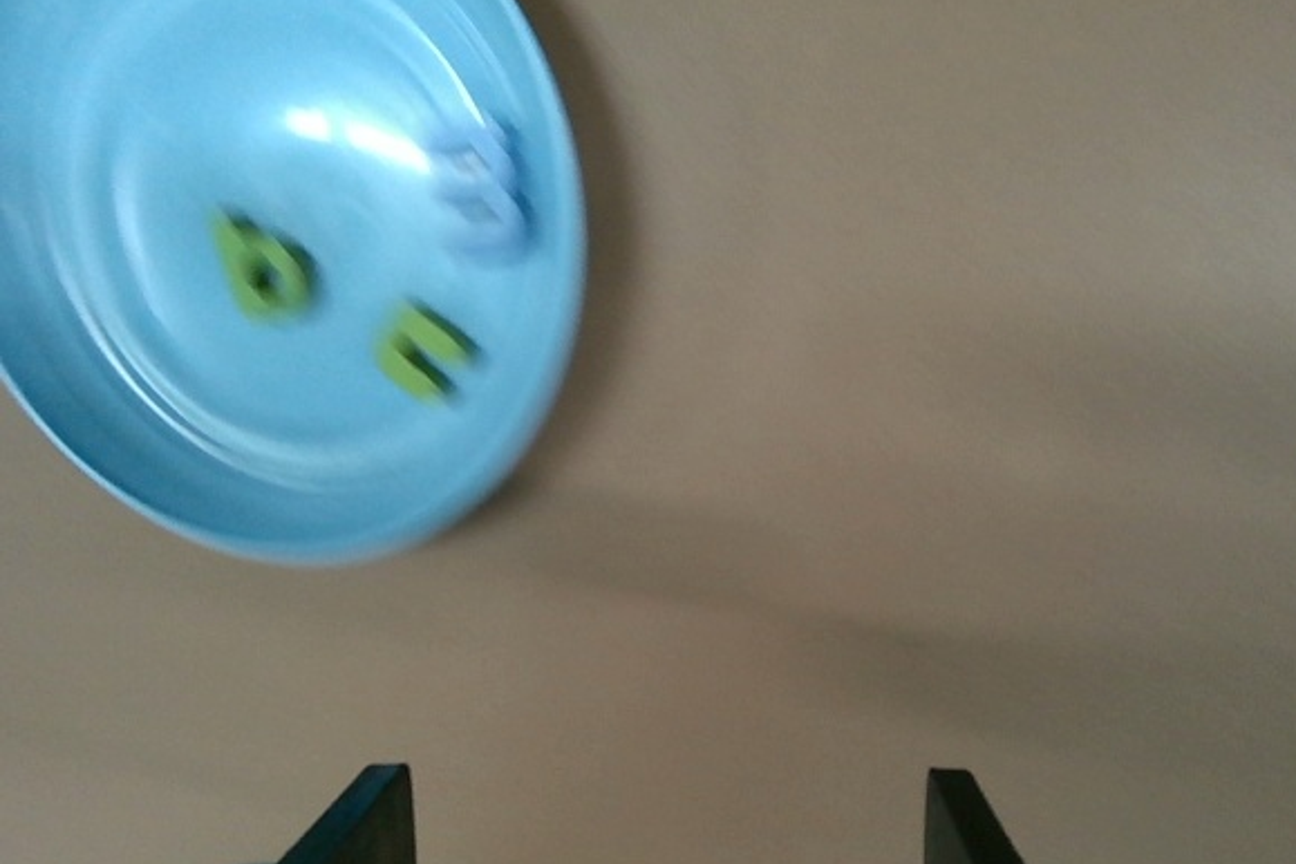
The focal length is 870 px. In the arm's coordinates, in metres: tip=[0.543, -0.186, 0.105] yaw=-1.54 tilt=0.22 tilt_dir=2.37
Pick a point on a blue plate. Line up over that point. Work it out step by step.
Blue plate: pixel (296, 233)
Going straight down, the gripper lands at: (747, 602)
Error right in the picture ≈ -0.133 m
Error up in the picture ≈ 0.114 m
Picture right, in the arm's axes = (cos(yaw), sin(yaw)) = (cos(-1.54), sin(-1.54)) = (0.031, -1.000)
Picture up, in the arm's axes = (-sin(yaw), cos(yaw)) = (1.000, 0.031)
Move = error right · picture right + error up · picture up = -0.133 · (0.031, -1.000) + 0.114 · (1.000, 0.031) = (0.110, 0.137) m
New position = tip + move = (0.543, -0.186) + (0.110, 0.137) = (0.653, -0.049) m
Distance to move = √(0.110² + 0.137²) = 0.176 m
Lined up before the move (within 0.02 m)? 0.176 ≥ 0.02, so no
